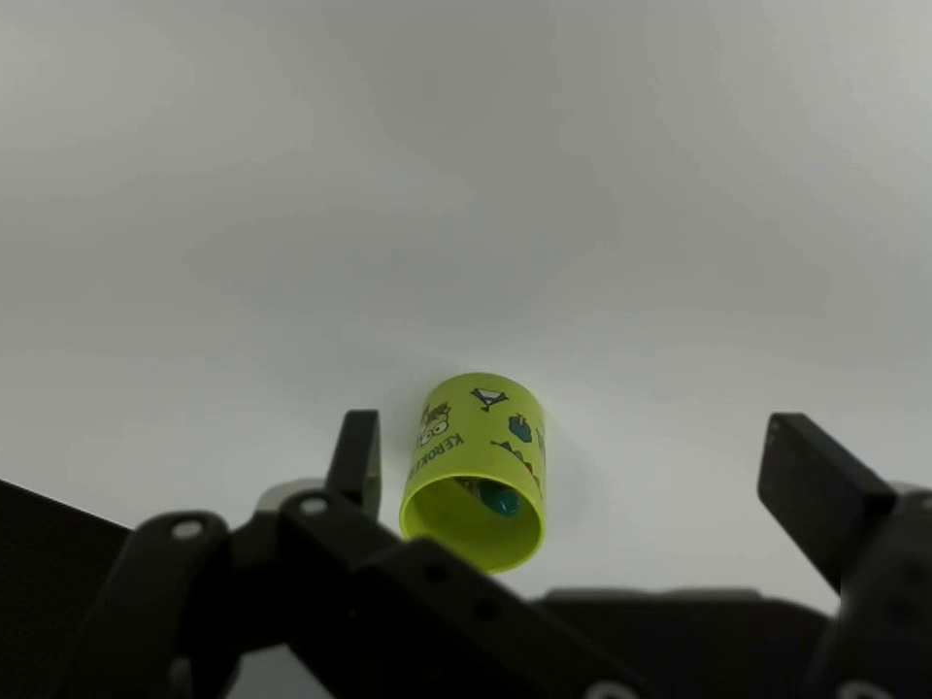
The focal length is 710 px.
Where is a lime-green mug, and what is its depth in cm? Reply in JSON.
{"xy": [474, 488], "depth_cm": 42.4}
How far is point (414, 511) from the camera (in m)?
0.43
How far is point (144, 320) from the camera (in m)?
0.47
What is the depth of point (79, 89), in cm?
38.8
